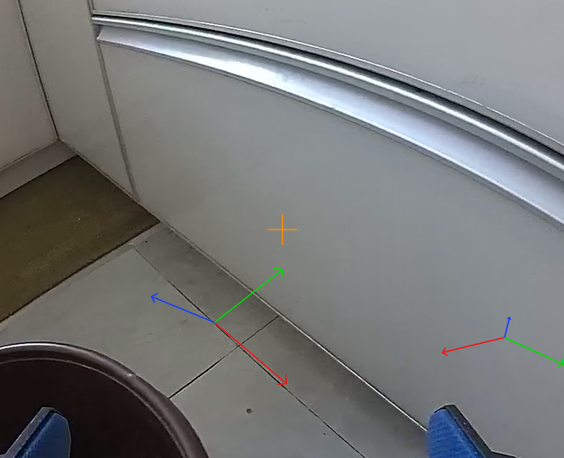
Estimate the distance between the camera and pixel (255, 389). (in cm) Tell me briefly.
Estimated at 55 cm.

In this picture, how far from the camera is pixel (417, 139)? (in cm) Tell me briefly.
Somewhere near 27 cm.

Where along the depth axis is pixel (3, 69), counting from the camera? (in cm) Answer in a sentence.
That's 76 cm.

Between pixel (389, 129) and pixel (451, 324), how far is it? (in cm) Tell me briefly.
Roughly 15 cm in a straight line.

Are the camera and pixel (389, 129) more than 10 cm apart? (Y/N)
Y

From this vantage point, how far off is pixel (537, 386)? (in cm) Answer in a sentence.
That's 27 cm.

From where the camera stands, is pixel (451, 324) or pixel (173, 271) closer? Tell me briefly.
Pixel (451, 324), it seems.

